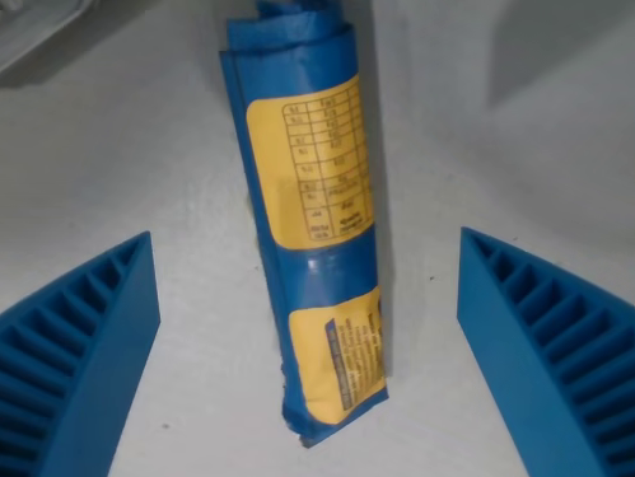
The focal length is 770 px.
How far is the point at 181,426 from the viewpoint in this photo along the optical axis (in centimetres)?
30.3

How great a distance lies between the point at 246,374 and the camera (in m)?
0.294

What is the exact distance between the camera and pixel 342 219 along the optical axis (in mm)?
236

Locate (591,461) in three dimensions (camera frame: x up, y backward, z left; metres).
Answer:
(-0.029, -0.102, -0.036)

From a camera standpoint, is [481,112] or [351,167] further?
[481,112]

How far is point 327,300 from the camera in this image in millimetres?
249

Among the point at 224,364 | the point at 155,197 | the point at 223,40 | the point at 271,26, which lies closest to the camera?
the point at 271,26

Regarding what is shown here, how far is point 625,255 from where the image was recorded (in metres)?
0.277

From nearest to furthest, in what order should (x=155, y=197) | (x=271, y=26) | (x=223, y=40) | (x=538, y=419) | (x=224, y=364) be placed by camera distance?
(x=538, y=419), (x=271, y=26), (x=223, y=40), (x=155, y=197), (x=224, y=364)

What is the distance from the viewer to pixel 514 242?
0.273 m

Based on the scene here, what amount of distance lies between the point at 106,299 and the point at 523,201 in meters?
0.172

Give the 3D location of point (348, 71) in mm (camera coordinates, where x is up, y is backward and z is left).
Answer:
(48, -221, -9)

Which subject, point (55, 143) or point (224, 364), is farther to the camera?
point (224, 364)

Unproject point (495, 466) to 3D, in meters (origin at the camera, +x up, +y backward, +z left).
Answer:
(-0.094, -0.318, -0.073)

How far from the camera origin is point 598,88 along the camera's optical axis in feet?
0.818

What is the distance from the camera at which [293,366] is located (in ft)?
0.868

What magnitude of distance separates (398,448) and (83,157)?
167mm

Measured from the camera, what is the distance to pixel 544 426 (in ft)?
0.388

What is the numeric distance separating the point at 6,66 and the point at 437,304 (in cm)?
16.4

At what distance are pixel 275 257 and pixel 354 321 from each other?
3.4cm

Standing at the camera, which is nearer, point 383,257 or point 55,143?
point 55,143

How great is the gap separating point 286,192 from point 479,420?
136mm

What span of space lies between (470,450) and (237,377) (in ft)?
0.329
